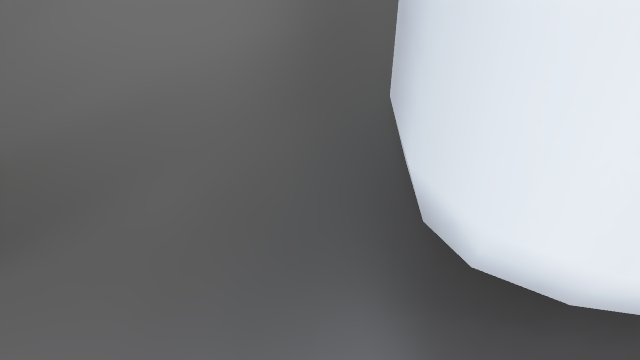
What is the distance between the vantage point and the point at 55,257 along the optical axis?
205 mm

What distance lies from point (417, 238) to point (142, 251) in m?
0.112

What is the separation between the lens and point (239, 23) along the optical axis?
31.5 cm

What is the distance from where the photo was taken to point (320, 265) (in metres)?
0.198

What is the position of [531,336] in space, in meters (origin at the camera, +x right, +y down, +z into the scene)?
(0.074, 0.055, 0.177)

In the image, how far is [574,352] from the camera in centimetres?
17.3

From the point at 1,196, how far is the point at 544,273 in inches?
8.84

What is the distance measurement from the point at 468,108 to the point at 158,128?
0.630 ft

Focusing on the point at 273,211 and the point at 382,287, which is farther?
the point at 273,211

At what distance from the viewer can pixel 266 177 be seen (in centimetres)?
23.0

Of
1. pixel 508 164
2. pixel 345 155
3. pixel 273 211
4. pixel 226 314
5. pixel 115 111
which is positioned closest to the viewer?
pixel 508 164

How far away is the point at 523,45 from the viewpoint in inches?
3.12

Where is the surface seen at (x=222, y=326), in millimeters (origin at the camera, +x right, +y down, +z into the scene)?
(-35, 53, 183)

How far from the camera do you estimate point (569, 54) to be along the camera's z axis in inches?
2.92

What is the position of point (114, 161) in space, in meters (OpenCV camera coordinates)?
(-0.097, -0.009, 0.240)

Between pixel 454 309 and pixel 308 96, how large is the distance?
135 millimetres

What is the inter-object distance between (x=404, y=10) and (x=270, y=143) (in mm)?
138

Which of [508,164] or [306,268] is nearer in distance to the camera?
[508,164]

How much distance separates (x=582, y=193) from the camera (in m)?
0.091

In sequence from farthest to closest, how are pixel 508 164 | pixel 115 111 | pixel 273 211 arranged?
pixel 115 111 → pixel 273 211 → pixel 508 164

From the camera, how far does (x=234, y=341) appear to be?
17.9cm

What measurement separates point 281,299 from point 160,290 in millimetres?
47

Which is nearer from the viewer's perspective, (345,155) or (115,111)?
(345,155)
